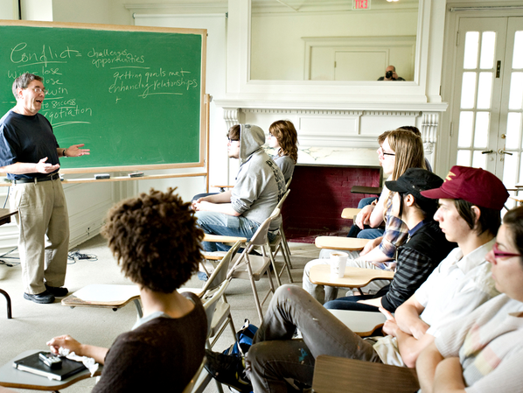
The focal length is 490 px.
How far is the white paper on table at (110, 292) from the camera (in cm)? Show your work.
Edges: (72, 294), (140, 293)
Real size ≈ 26.9 cm
Apparent size = sqrt((140 - 72)^2 + (294 - 293)^2) = 68 px
Depth = focal length * real size / apparent size = 490 * 26.9 / 68 = 193.8 cm
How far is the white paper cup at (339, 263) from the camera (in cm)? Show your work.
Edges: (338, 251), (337, 279)
Real size ≈ 11.9 cm
Apparent size = sqrt((338 - 337)^2 + (279 - 251)^2) = 28 px
Depth = focal length * real size / apparent size = 490 * 11.9 / 28 = 208.2 cm
